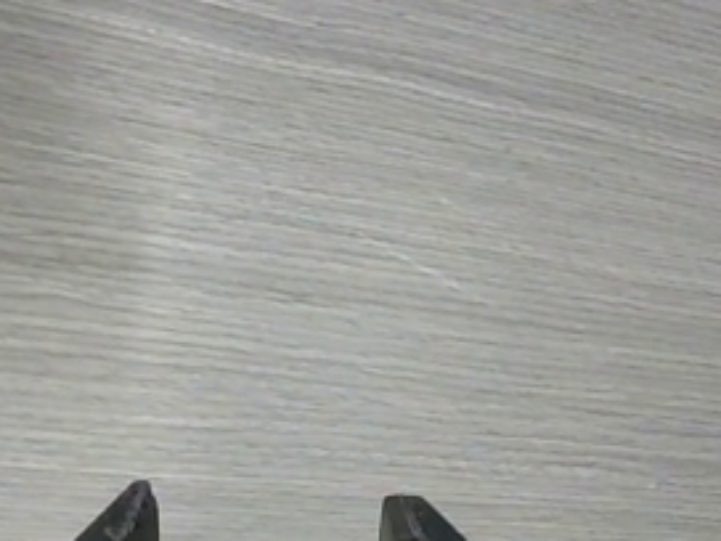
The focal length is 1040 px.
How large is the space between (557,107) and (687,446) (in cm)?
12.8

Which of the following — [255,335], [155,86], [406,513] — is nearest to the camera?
[406,513]

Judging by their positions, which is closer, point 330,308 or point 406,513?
point 406,513

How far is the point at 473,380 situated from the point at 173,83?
12.6cm

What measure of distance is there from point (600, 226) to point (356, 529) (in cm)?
11.9

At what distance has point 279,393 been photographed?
0.978 feet

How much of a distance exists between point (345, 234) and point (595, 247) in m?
0.081

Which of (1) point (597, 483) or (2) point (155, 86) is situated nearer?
(2) point (155, 86)

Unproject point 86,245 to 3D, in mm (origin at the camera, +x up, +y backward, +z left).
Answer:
(6, -270, 72)

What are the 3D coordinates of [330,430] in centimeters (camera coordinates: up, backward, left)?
(-4.8, -30.6, 0.9)

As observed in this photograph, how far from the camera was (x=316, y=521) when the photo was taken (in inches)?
12.25

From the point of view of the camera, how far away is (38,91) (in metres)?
0.258

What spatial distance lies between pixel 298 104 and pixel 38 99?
0.221 feet

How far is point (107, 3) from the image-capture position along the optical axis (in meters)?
0.260

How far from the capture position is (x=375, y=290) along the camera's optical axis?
302 millimetres

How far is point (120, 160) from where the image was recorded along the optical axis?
0.269 meters

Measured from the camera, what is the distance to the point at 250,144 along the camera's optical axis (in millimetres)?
280

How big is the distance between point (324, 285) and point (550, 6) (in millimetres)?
100

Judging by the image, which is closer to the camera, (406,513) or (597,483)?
(406,513)

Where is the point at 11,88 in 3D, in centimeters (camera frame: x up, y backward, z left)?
(4.4, -25.6, 8.6)

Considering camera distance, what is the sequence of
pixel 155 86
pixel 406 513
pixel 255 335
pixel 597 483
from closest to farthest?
1. pixel 406 513
2. pixel 155 86
3. pixel 255 335
4. pixel 597 483

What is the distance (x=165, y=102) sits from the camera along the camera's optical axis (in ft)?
0.885

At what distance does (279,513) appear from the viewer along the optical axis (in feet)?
1.005
